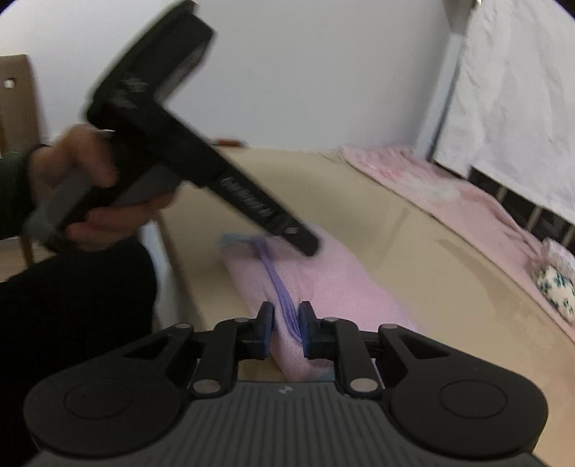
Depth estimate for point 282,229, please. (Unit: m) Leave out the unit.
0.159
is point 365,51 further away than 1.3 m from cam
No
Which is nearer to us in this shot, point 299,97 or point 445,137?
point 299,97
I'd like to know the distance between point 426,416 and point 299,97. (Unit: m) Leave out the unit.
0.640
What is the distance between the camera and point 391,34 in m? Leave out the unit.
0.548
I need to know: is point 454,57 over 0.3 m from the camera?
Yes
